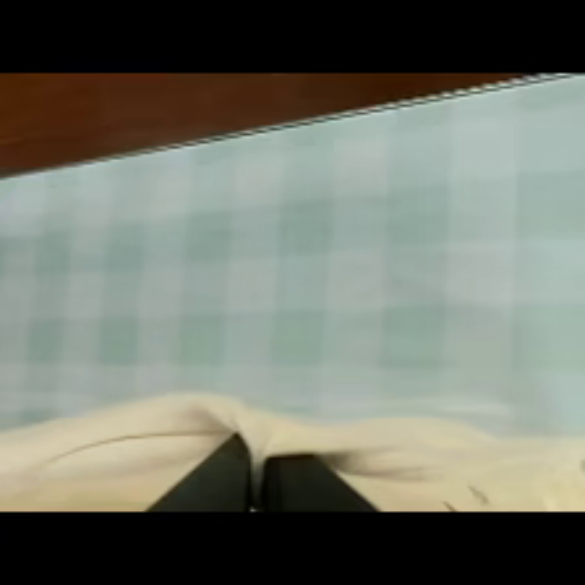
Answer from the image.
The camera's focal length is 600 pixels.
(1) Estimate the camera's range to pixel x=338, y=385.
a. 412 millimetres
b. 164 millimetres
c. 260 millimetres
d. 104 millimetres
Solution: a.
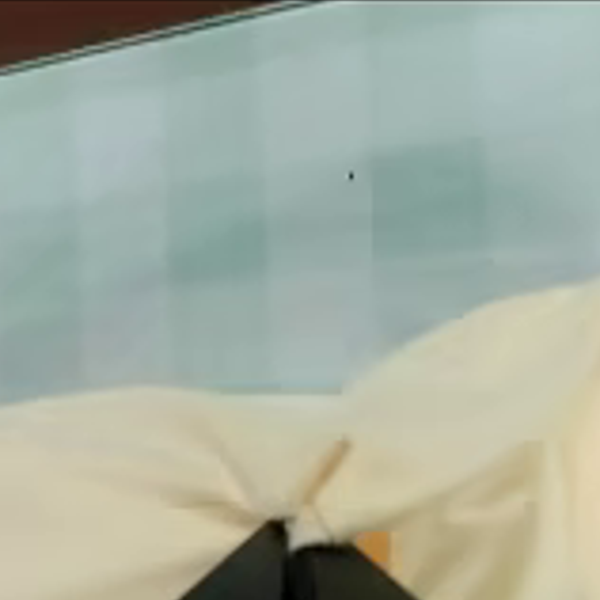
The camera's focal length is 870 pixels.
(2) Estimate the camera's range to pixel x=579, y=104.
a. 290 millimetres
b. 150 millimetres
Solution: a.
